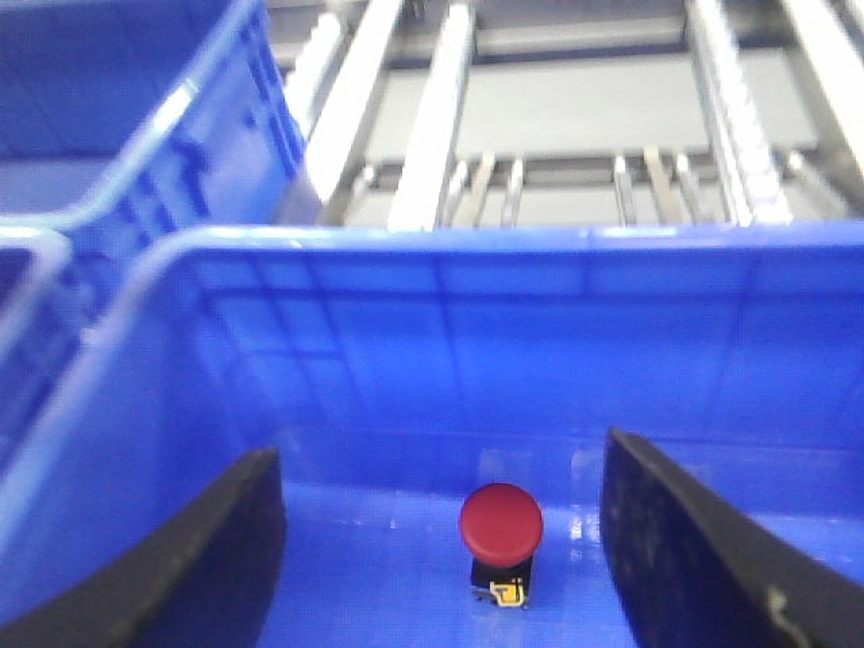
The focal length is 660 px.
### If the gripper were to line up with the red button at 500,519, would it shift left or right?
Hmm, right.

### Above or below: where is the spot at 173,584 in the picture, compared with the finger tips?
In the picture, the spot at 173,584 is below the finger tips.

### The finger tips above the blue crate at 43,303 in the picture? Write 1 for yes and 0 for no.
0.

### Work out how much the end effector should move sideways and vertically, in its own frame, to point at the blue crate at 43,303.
The in-plane displacement from the gripper axis to the blue crate at 43,303 amounts to 7.3 inches left and 1.5 inches down.

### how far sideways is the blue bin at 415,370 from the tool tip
Probably 0.4 inches left.

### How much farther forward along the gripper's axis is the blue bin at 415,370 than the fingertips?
Around 9.3 inches to go.

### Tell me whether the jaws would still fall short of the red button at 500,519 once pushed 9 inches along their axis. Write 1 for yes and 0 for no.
0

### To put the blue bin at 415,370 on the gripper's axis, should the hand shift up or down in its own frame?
In the gripper frame, the vertical direction toward the blue bin at 415,370 is down.

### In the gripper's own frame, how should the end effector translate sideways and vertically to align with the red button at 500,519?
The gripper should go 1.2 inches right and 4.9 inches down.

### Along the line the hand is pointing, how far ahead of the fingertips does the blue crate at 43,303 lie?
8.1 inches forward.

